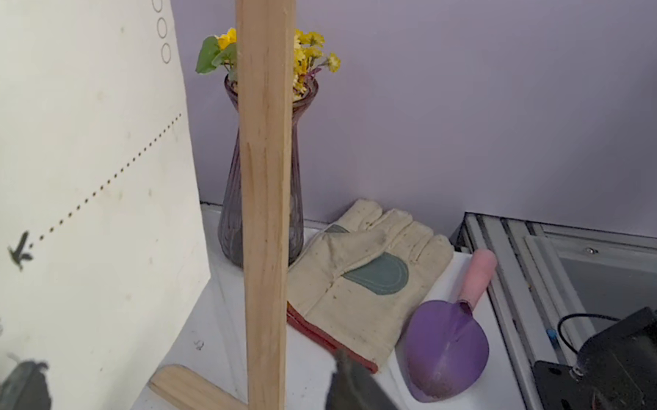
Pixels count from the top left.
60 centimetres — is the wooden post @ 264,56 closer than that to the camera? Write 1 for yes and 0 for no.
1
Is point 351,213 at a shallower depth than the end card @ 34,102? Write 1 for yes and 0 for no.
0
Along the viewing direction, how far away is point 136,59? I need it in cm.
Roughly 14 centimetres.
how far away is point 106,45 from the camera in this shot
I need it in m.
Somewhere near 0.12 metres.
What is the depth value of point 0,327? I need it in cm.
Point 0,327 sits about 10 centimetres away.
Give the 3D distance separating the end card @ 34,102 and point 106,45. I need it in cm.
Somewhere around 3 centimetres.
